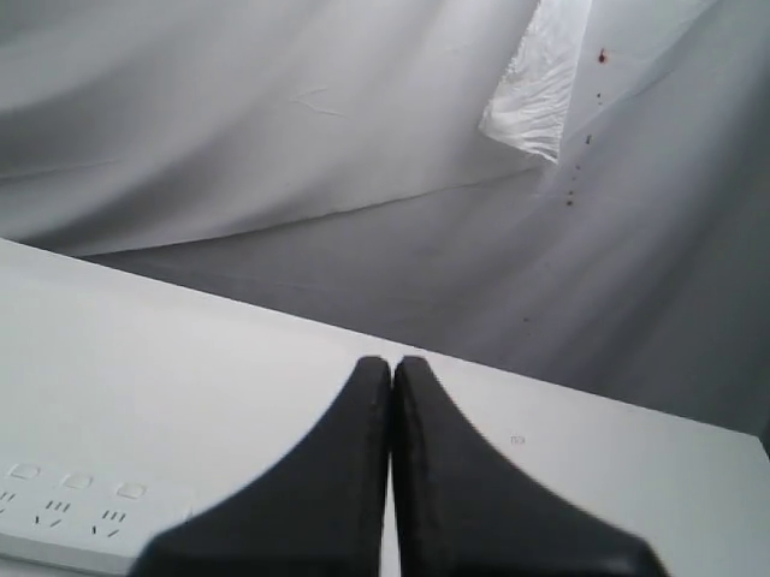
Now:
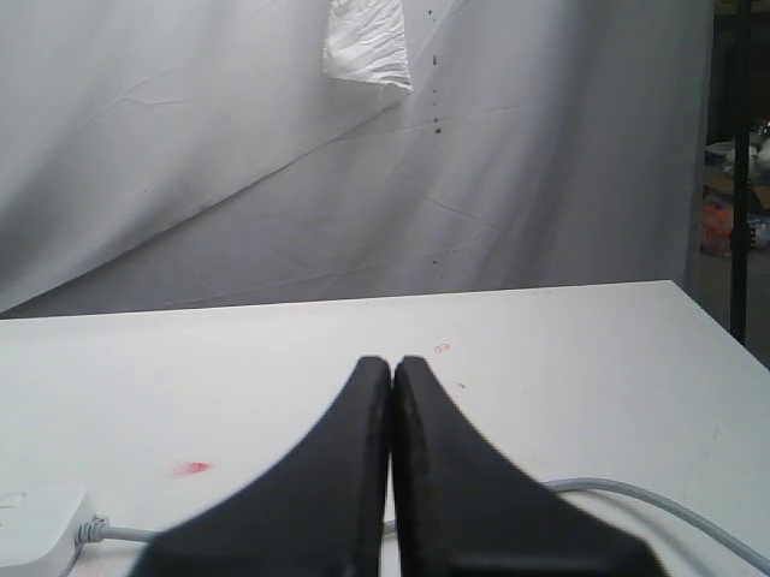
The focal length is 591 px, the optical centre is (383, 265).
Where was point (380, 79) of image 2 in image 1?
[530, 148]
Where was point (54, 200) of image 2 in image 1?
[210, 169]
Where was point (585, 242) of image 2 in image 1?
[681, 348]
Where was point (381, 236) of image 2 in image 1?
[484, 283]
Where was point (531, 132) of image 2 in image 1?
[660, 231]
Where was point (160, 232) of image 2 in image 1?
[289, 222]
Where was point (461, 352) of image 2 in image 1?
[536, 451]
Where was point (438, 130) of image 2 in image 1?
[569, 202]
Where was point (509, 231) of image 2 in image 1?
[608, 315]
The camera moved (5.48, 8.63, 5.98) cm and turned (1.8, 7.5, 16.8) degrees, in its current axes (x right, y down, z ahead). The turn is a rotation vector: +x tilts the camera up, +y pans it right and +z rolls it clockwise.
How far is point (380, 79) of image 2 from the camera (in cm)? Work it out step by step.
Same point in image 1: (530, 148)
Lens distortion: small
Without the rotation = (530, 148) rotated by (-1.8, -7.5, -16.8) degrees = (414, 144)
Parallax in y = 144 - 79 = 65 px
Pixels from centre = 144 - 265 = -121 px
Depth = (focal length · move down - pixels from centre · move ahead) / parallax = (591 · 8.63 - (-121) · 5.98) / 65 = (5100.33 - (-723.58)) / 65 = 5823.91 / 65 = 89.6 cm
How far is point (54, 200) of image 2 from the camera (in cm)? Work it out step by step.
Same point in image 1: (210, 169)
Lens distortion: small
Without the rotation = (210, 169) rotated by (-1.8, -7.5, -16.8) degrees = (105, 252)
Parallax in y = 252 - 200 = 52 px
Pixels from centre = 252 - 265 = -13 px
Depth = (focal length · move down - pixels from centre · move ahead) / parallax = (591 · 8.63 - (-13) · 5.98) / 52 = (5100.33 - (-77.74)) / 52 = 5178.07 / 52 = 99.6 cm
